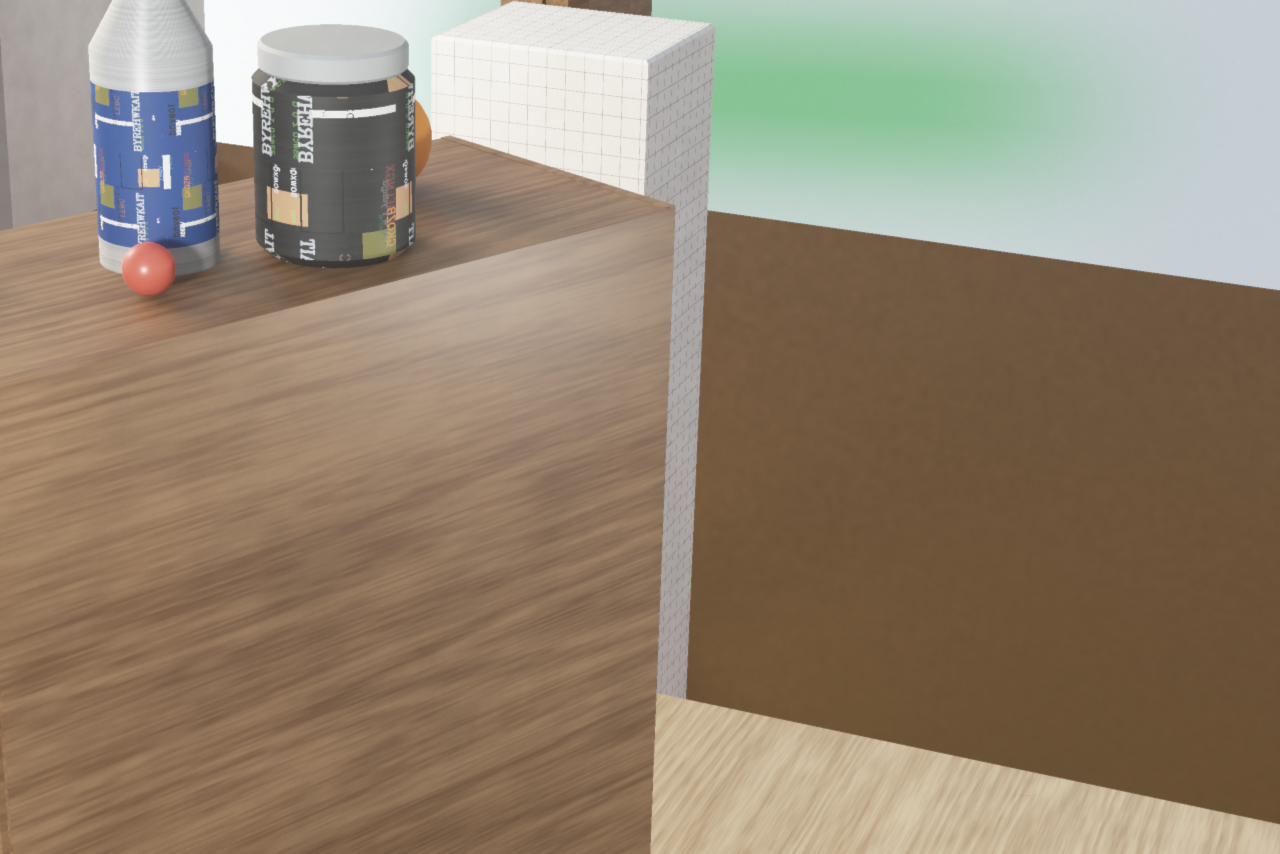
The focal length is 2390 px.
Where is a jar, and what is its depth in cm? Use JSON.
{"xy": [334, 145], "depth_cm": 122.0}
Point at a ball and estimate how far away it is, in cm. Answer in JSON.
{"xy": [148, 269], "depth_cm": 118.4}
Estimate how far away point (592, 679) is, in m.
1.441
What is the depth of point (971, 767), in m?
2.029
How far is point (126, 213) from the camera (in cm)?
121.7
